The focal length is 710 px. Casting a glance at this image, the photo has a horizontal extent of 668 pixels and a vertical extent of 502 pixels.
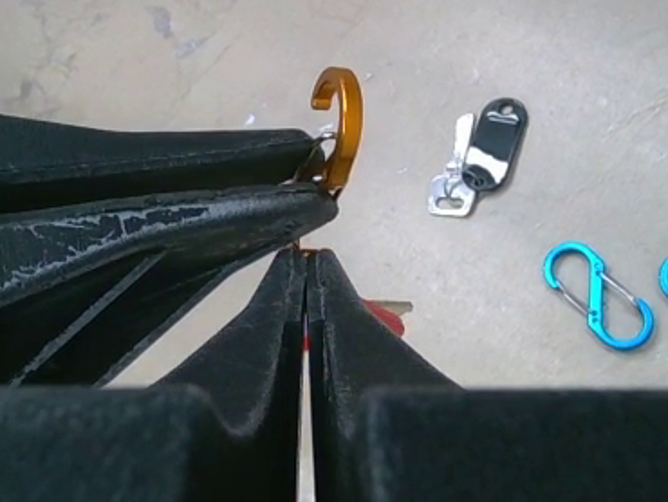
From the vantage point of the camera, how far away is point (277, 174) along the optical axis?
0.143 m

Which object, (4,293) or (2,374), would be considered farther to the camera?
(2,374)

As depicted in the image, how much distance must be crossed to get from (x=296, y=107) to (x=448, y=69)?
9.1cm

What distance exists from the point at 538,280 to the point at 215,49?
25.6 centimetres

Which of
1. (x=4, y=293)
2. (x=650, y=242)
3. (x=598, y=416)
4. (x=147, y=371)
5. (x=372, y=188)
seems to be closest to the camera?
(x=598, y=416)

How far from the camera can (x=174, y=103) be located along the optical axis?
1.489ft

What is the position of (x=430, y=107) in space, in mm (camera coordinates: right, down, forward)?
(49, -74, 360)

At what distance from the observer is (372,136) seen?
37.3cm

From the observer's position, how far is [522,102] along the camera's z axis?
0.337m

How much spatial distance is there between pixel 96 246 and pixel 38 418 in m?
0.092

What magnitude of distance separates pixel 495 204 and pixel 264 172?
0.210 m

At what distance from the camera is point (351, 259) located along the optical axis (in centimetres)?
36.1

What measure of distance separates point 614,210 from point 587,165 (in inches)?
0.95

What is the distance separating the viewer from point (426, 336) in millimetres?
332

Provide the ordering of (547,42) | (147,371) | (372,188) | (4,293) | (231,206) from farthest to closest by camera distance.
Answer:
(147,371)
(372,188)
(547,42)
(231,206)
(4,293)

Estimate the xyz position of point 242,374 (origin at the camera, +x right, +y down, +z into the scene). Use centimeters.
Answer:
(-1.1, 1.4, 8.4)

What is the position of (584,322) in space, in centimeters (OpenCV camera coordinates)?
(10.3, 2.9, 30.0)

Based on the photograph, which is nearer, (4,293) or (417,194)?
(4,293)

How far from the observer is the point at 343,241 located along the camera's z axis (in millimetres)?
366

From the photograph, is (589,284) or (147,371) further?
(147,371)

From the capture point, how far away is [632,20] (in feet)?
1.051

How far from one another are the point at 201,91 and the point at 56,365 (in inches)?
12.73

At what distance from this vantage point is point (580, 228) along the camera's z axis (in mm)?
310
